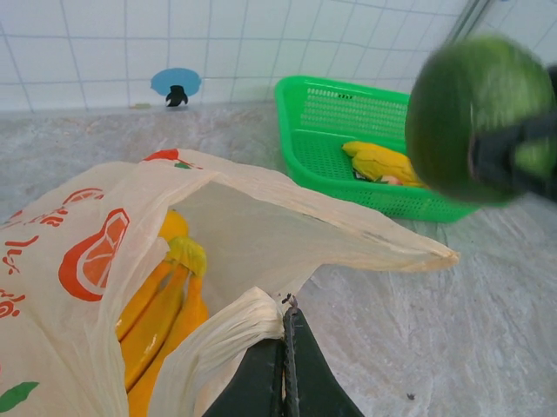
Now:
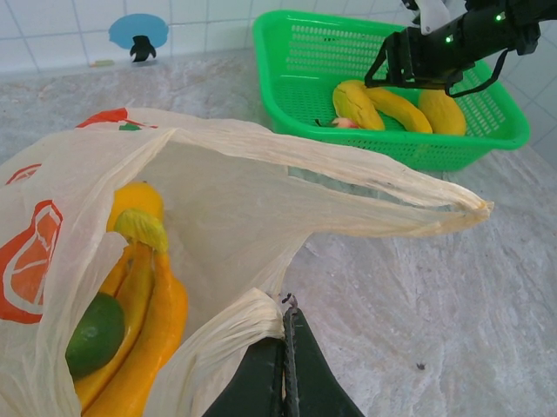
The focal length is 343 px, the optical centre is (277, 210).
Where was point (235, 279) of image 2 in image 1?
hidden
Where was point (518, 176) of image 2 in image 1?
[506, 231]
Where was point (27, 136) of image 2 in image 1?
[74, 164]
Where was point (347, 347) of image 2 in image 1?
[344, 373]
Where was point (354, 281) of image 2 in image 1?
[353, 314]
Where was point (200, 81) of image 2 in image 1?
[225, 127]
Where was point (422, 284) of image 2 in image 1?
[415, 321]
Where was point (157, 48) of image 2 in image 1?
[190, 96]
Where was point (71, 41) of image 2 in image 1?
[118, 86]
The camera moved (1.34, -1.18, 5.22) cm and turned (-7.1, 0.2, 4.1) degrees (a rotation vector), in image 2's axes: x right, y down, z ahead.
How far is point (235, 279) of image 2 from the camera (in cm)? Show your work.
In image 1: hidden, so can't triangulate
Depth by eye ≈ 33.6 cm
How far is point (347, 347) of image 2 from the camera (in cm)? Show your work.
In image 1: (344, 373)
Lens distortion: small
Without the rotation = (344, 373) rotated by (7.1, -0.2, -4.1) degrees = (349, 319)
Parallax in y = 319 − 347 = -28 px
Pixels from centre = 319 − 210 = 109 px
Depth = (focal length × move down − pixels from centre × move ahead) / parallax = (343 × (-1.18) − 109 × 5.22) / (-28) = (-404.74 − 568.98) / (-28) = -973.72 / (-28) = 34.8 cm
